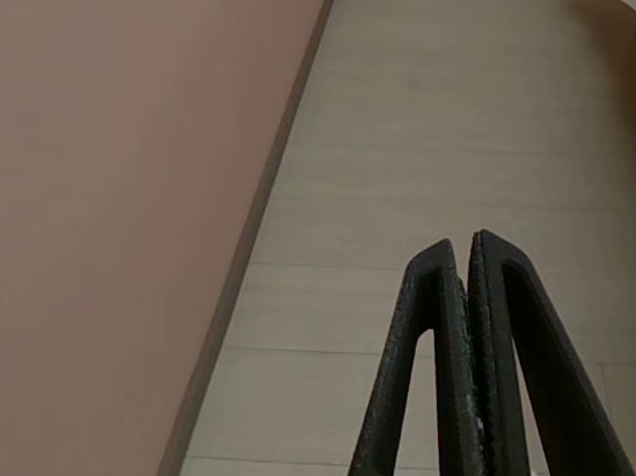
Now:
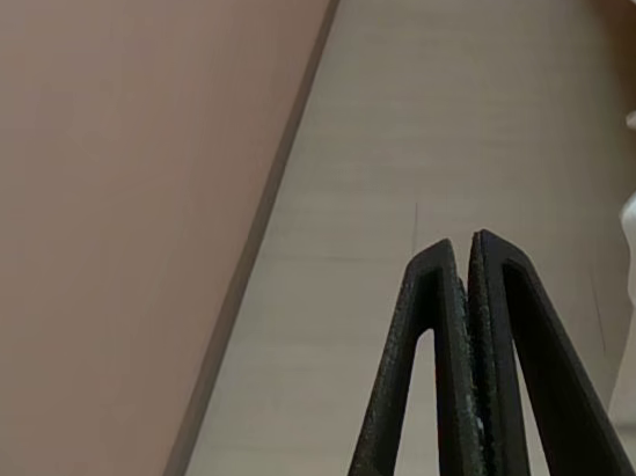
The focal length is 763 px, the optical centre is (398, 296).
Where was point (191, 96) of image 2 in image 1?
[127, 194]
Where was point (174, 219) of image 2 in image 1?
[103, 348]
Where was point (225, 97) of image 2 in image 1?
[176, 180]
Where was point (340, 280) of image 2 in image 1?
[315, 379]
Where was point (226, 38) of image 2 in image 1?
[177, 111]
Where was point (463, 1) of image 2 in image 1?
[457, 33]
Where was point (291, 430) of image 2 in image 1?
out of view
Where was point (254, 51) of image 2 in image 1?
[215, 116]
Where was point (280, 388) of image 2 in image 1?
out of view
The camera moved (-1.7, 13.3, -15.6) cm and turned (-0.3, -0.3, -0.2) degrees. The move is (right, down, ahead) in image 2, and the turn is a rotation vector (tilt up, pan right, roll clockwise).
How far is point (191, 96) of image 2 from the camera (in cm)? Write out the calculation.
In image 1: (127, 194)
Lens distortion: small
Without the rotation = (127, 194) rotated by (0.3, 0.3, 0.2) degrees = (132, 189)
Shift in y = 189 − 96 = 93 px
Pixels from centre = 189 − 296 = -107 px
Depth = (focal length × move down − pixels from centre × move ahead) ÷ shift = (763 × 13.3 − (-107) × (-15.6)) ÷ 93 = (10147.9 − 1669.2) ÷ 93 = 8478.7 ÷ 93 = 91.2 cm
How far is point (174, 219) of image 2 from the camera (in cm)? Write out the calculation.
In image 1: (103, 348)
Lens distortion: small
Without the rotation = (103, 348) rotated by (0.3, 0.3, 0.2) degrees = (108, 343)
Shift in y = 343 − 219 = 124 px
Pixels from centre = 343 − 296 = 47 px
Depth = (focal length × move down − pixels from centre × move ahead) ÷ shift = (763 × 13.3 − 47 × (-15.6)) ÷ 124 = (10147.9 − (-733.2)) ÷ 124 = 10881.1 ÷ 124 = 87.8 cm
